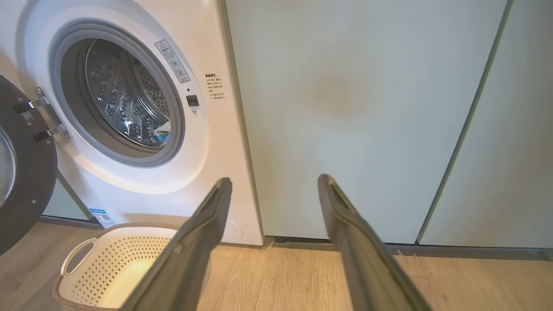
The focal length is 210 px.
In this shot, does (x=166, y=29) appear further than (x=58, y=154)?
No

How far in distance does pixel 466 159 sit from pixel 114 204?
3.051 feet

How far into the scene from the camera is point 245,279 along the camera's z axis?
590 mm

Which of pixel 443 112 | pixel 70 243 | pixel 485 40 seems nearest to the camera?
pixel 485 40

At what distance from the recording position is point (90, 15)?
0.362m

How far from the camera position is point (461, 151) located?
395 millimetres

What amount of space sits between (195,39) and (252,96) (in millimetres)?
132

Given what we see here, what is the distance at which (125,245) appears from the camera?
0.632 metres

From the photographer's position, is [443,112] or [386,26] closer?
[386,26]

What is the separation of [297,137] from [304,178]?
107mm

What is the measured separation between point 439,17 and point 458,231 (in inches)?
19.75

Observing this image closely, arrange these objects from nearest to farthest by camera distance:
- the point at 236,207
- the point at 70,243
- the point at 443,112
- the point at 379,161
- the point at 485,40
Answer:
the point at 485,40
the point at 443,112
the point at 379,161
the point at 236,207
the point at 70,243

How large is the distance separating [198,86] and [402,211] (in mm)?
539

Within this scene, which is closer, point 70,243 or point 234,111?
point 234,111

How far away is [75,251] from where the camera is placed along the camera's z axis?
52.1cm

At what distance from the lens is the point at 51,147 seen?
509 mm

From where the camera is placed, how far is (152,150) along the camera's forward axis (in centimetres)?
59.2

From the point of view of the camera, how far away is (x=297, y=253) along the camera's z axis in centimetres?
64.6

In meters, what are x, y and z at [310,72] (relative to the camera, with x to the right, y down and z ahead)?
(0.064, -0.141, 0.358)

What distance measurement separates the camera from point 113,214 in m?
0.682

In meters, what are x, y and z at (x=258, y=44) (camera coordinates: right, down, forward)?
(-0.025, -0.183, 0.344)

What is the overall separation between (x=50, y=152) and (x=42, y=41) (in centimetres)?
26.7

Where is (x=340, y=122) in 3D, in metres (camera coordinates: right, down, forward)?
(0.128, -0.062, 0.399)
